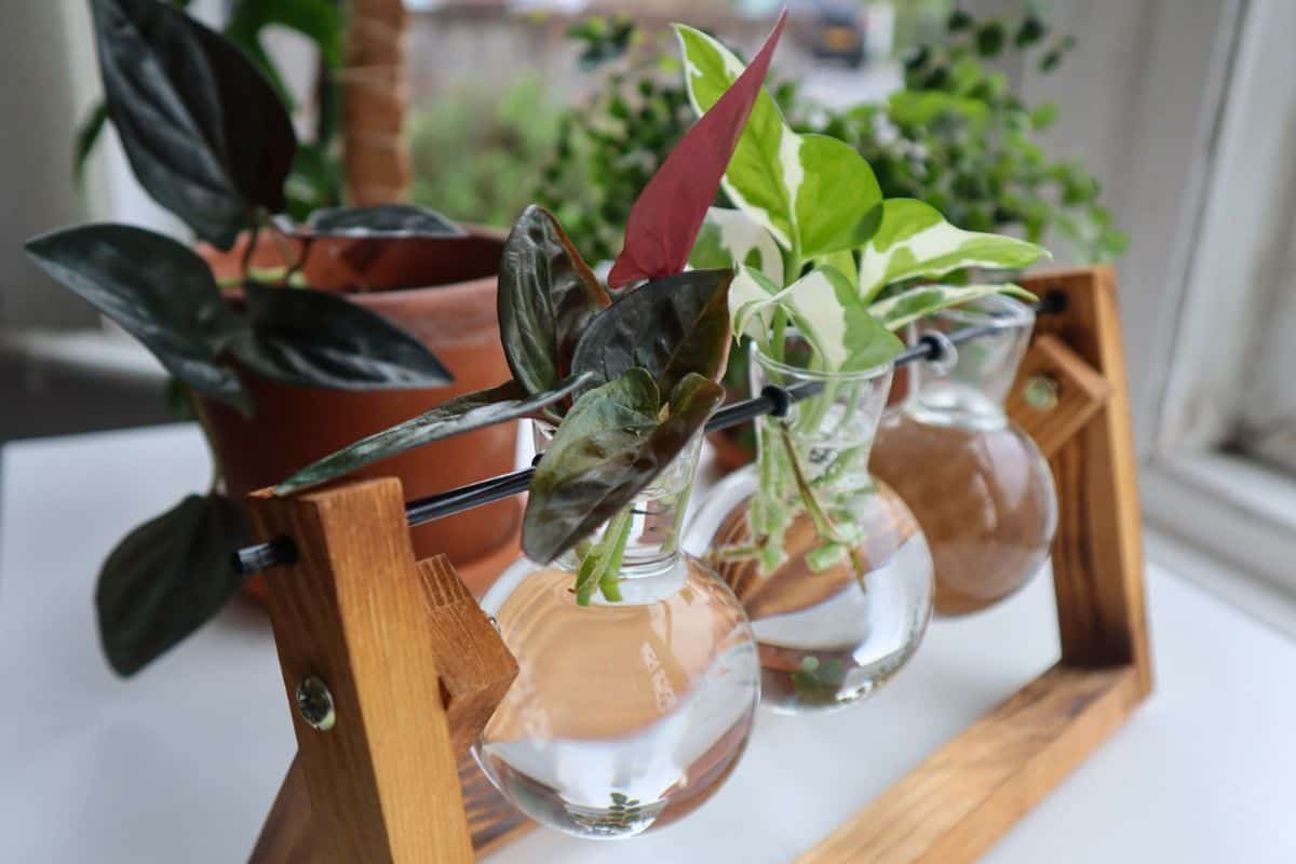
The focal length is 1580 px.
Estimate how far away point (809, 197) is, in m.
0.459
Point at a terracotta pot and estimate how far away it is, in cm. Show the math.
Location: (362, 415)
Opposite edges: (338, 239), (475, 591)
Span in pixels = sqrt((475 - 338)**2 + (591 - 239)**2) = 378 px
True span ~ 14.4 cm
Distance from the camera = focal length * true span / span in pixels = 1580 * 14.4 / 378 = 60.2 cm
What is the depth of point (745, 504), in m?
0.524
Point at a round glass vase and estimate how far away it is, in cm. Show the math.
Location: (622, 677)
Opposite edges: (579, 833), (700, 436)
Span in pixels = sqrt((700 - 579)**2 + (833 - 436)**2) = 415 px
True span ~ 11.6 cm
Distance from the camera = focal length * true span / span in pixels = 1580 * 11.6 / 415 = 44.2 cm
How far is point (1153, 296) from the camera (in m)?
0.865
